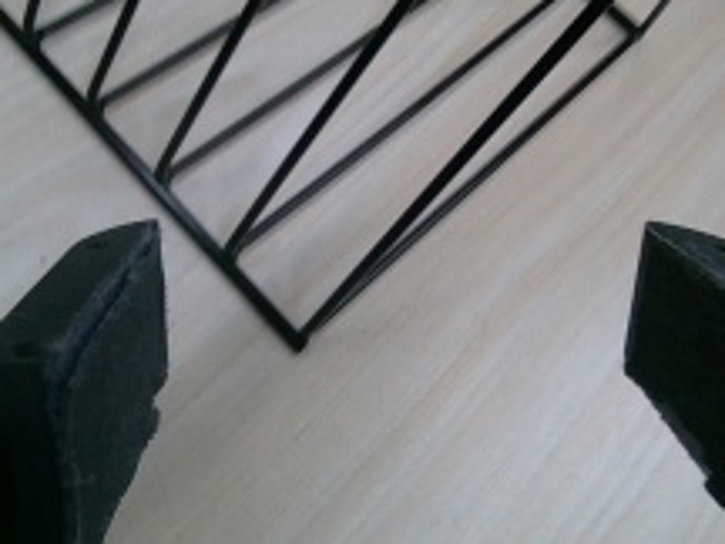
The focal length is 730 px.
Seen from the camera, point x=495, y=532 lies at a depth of 20.9 centimeters.
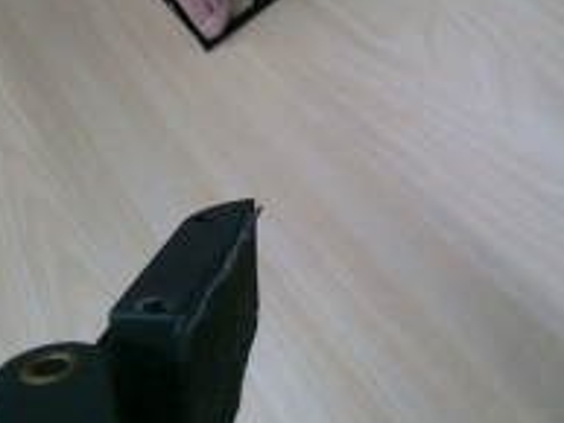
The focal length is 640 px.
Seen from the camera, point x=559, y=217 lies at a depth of 19.8 centimeters.
